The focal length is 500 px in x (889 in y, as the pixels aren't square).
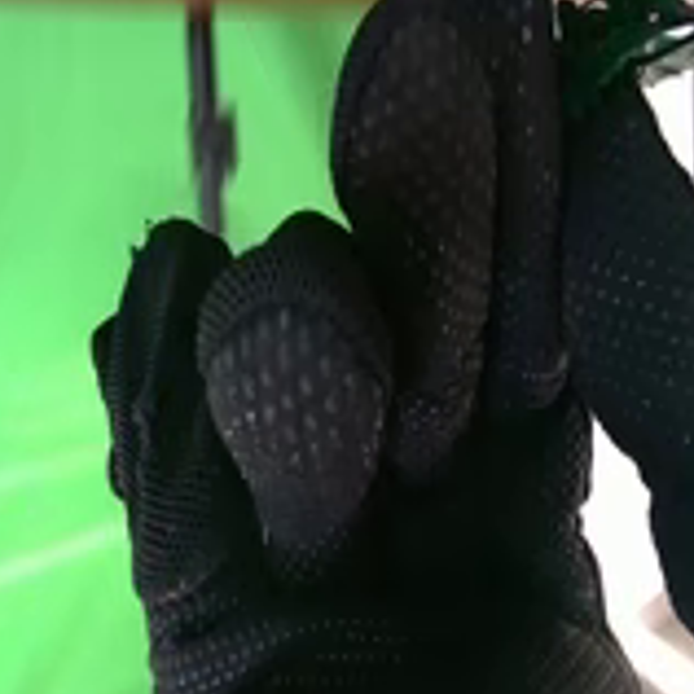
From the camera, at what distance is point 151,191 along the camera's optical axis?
111.0 cm

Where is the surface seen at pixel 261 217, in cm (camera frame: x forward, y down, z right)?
(120.1, -17.6, -20.2)

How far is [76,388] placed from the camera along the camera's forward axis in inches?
42.03

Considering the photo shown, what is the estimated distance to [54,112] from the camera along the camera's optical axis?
1032 mm

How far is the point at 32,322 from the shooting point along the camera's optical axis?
40.67 inches

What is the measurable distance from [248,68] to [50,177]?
1.382ft

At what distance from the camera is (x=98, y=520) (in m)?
1.094

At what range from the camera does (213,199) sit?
15.50 inches

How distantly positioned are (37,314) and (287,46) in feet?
2.025

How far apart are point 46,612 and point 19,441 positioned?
202 millimetres

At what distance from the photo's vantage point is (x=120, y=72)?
42.28 inches

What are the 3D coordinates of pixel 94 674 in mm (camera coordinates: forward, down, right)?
(1102, 383, -523)

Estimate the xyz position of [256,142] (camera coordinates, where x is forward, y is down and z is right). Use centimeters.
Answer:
(118.2, -27.3, -21.0)

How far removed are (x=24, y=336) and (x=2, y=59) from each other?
302 mm

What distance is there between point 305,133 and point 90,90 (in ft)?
1.507

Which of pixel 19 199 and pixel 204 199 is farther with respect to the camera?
pixel 19 199

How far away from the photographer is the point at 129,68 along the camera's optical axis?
3.544ft

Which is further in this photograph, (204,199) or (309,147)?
(309,147)

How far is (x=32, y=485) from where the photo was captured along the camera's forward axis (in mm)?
1044

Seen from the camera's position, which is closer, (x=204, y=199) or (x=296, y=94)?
(x=204, y=199)

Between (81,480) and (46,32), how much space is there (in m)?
0.513
